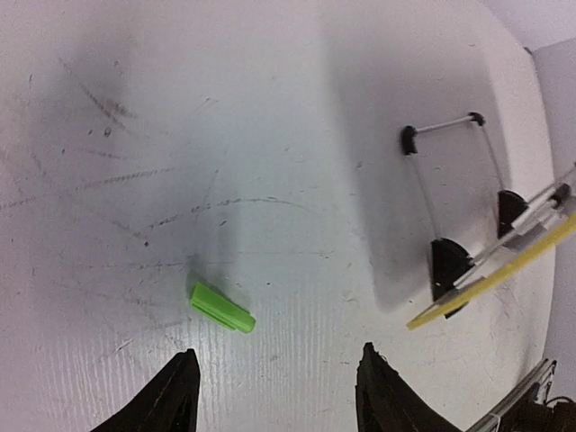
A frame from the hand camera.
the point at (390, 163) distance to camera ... 0.236 m
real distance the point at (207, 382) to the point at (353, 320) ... 0.112 m
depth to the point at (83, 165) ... 0.142 m
